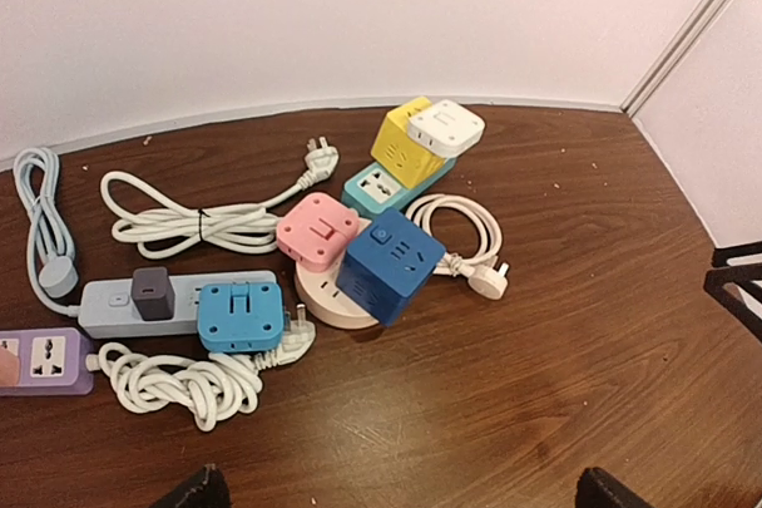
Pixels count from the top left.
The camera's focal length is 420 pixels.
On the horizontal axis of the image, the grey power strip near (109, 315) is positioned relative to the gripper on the left.
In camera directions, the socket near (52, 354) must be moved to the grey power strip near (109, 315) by 4.6 cm right, 3.1 cm up and 2.8 cm forward.
